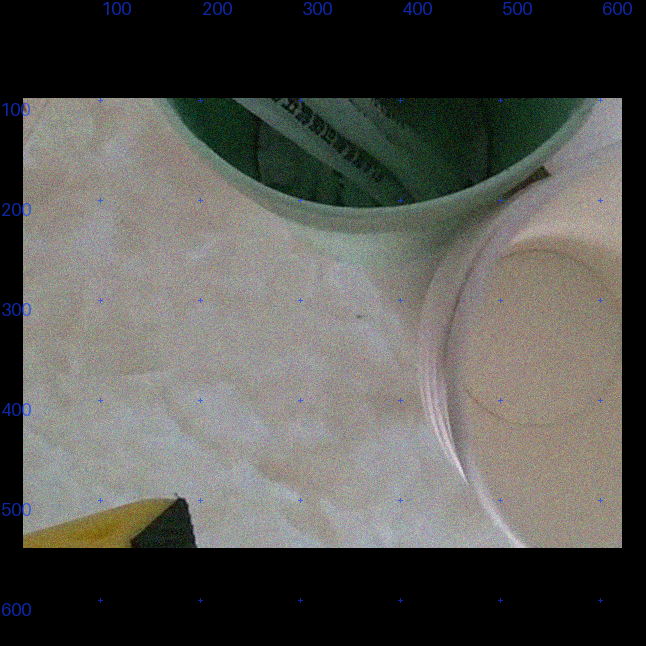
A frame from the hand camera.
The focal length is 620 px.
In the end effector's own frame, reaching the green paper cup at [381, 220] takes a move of 1 centimeter left, 3 centimeters up and 6 centimeters forward.
